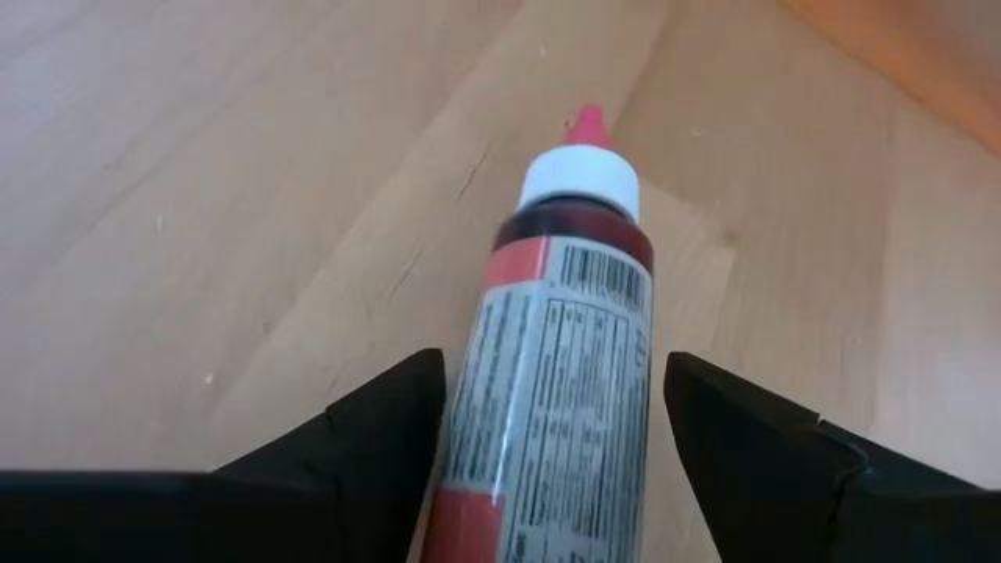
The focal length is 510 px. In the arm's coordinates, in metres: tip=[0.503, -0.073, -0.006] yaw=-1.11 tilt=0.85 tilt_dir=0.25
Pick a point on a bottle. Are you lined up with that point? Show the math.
Bottle: pixel (551, 376)
Where the gripper would land, going straight down: (552, 374)
Offset right in the picture: about -0.009 m
Offset up in the picture: about -0.010 m
Picture right, in the arm's axes = (cos(yaw), sin(yaw)) = (cos(-1.11), sin(-1.11)) = (0.445, -0.896)
Picture up, in the arm's axes = (-sin(yaw), cos(yaw)) = (0.896, 0.445)
Move = offset right * picture right + offset up * picture up = -0.009 * (0.445, -0.896) + (-0.010) * (0.896, 0.445) = (-0.013, 0.004) m
Goal = tip + move = (0.503, -0.073) + (-0.013, 0.004) = (0.490, -0.069) m
Distance to move = sqrt((-0.013)^2 + 0.004^2) = 0.014 m
Lined up (within 0.02 m)? 0.014 < 0.02, so yes
